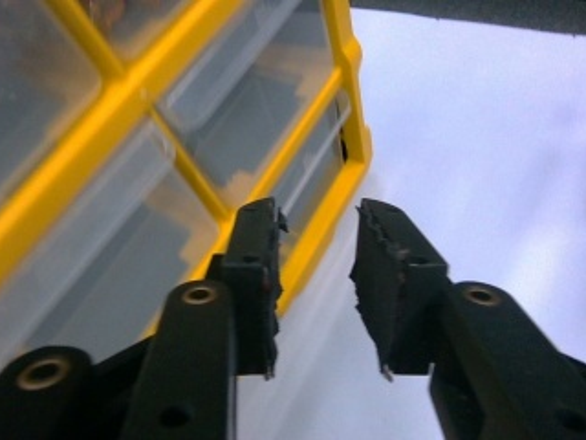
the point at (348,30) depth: 24 centimetres
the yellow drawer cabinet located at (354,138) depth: 31 centimetres
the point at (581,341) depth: 25 centimetres
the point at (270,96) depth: 20 centimetres
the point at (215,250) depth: 20 centimetres
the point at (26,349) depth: 13 centimetres
